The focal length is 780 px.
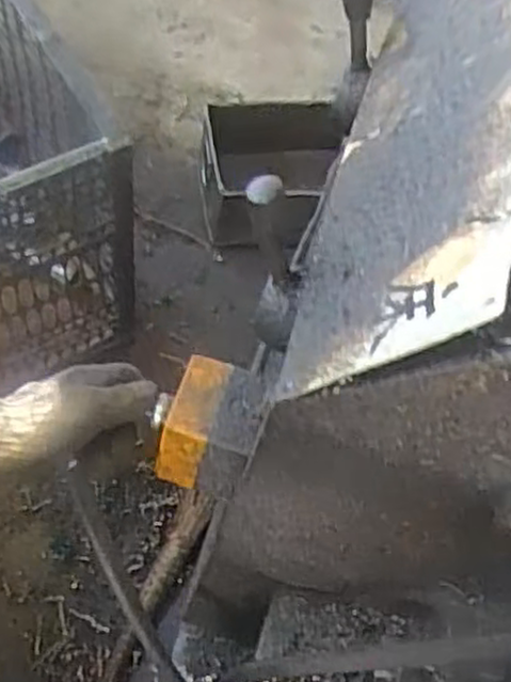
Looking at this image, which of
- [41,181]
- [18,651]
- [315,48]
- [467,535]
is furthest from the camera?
[315,48]

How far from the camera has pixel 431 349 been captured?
0.38 m

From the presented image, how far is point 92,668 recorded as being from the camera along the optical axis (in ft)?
4.17

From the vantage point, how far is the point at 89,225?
1.15 metres

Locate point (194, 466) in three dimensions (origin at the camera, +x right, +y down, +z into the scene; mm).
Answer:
(-45, 94, 565)

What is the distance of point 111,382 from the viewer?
0.56 metres

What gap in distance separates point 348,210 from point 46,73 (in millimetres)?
1018

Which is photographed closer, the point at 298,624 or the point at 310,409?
the point at 310,409

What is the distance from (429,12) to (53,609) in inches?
44.00

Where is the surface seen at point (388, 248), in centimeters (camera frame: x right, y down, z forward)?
(6.8, -4.6, 43.8)

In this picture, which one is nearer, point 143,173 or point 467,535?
point 467,535

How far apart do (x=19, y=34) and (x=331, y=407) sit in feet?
3.79

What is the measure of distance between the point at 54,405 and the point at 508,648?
0.33 metres

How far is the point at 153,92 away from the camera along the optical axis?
6.510 feet

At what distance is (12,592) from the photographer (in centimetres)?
132.5

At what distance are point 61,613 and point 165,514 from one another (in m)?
0.27

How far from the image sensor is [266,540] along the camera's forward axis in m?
0.59

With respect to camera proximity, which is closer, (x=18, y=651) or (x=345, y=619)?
(x=345, y=619)

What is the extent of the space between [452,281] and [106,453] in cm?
29.5

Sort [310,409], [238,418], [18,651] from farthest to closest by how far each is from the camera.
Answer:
[18,651], [238,418], [310,409]

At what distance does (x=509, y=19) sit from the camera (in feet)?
1.59

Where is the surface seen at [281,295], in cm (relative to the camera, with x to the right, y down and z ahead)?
(1.5, -2.7, 51.9)

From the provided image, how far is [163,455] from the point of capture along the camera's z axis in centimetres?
56.1
